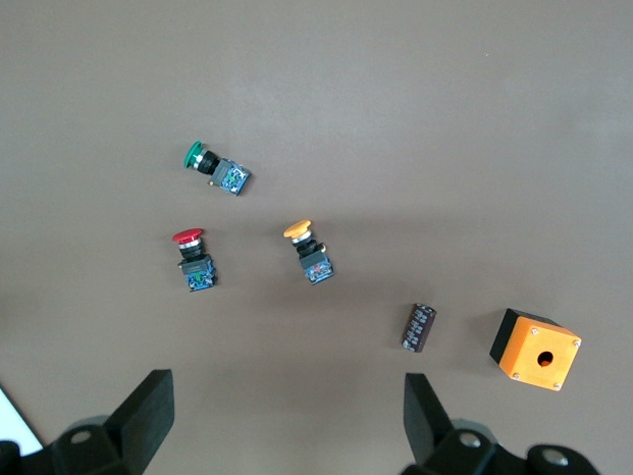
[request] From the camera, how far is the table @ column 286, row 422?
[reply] 58.3 cm
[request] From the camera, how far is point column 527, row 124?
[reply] 50.4 cm
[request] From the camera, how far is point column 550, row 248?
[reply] 53.4 cm
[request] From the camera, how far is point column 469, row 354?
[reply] 56.4 cm
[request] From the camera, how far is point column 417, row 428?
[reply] 12.9 cm
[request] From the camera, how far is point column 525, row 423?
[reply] 58.6 cm
